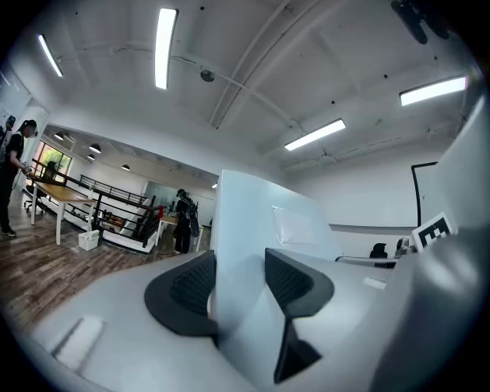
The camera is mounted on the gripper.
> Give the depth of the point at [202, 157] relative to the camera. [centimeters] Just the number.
273.5
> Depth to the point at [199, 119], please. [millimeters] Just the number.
2698
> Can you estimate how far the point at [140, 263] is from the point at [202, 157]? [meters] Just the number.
2.630
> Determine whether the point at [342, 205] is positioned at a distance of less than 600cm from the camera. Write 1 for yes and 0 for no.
1
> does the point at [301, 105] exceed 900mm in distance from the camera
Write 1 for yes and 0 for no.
1
